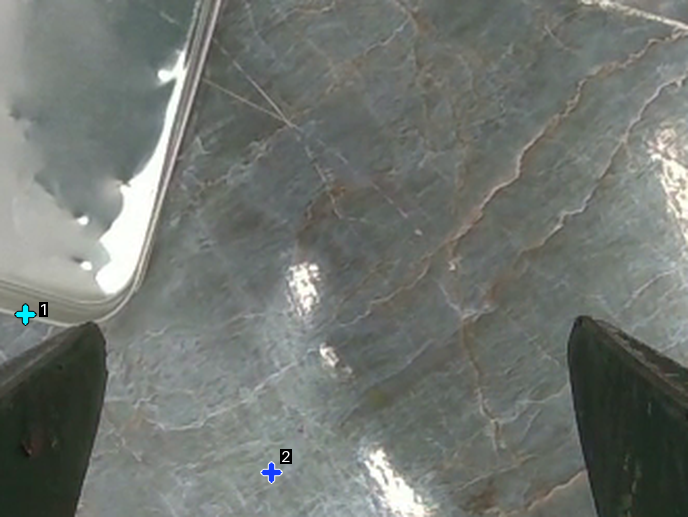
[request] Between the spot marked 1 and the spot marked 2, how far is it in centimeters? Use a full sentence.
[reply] The actual distance between the spot marked 2 and the spot marked 1 is close to 9.2 cm.
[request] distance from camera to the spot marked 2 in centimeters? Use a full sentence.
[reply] Relative to the camera, the spot marked 2 sits at a depth of 26.0 cm.
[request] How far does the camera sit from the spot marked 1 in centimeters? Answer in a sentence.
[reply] The distance between the camera and the spot marked 1 comes out to 25.6 cm.
